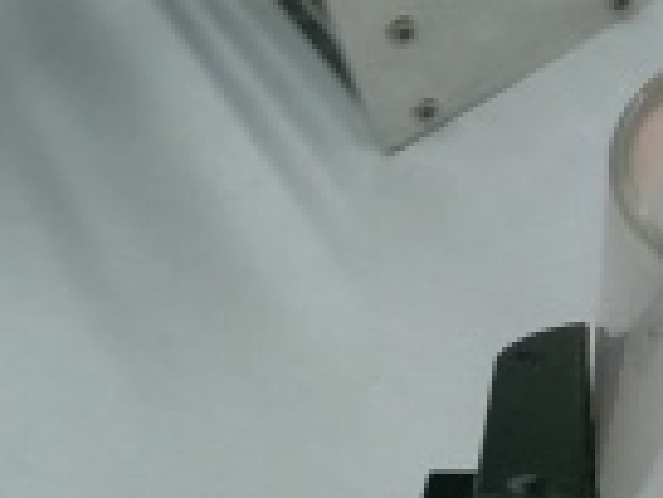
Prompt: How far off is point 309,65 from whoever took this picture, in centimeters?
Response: 35.5 cm

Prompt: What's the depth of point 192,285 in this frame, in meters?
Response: 0.315 m

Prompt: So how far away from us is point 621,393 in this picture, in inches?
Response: 3.0 in

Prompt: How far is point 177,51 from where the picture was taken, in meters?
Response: 0.377 m

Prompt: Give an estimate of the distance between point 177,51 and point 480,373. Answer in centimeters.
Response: 16.9 cm

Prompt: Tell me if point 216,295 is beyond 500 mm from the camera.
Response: no

